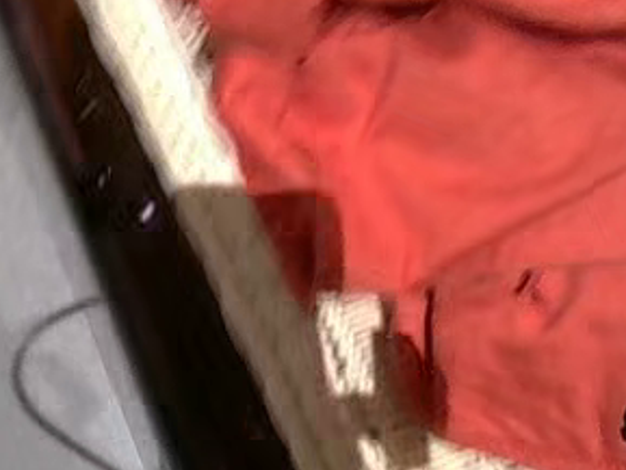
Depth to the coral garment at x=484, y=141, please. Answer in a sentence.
The image puts the coral garment at x=484, y=141 at a depth of 242 millimeters.
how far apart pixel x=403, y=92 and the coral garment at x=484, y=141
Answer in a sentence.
The actual distance between pixel x=403, y=92 and the coral garment at x=484, y=141 is close to 26 millimeters.
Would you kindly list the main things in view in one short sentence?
There is wrinkled coral-red fabric, a cream woven material, a dark strip, a grey surface and a thin dark cable-like curve.
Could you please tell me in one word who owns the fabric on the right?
Unknown
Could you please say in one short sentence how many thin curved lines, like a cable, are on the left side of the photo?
There is one thin curved line there.
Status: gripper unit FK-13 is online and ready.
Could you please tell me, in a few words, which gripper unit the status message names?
Gripper unit FK-13
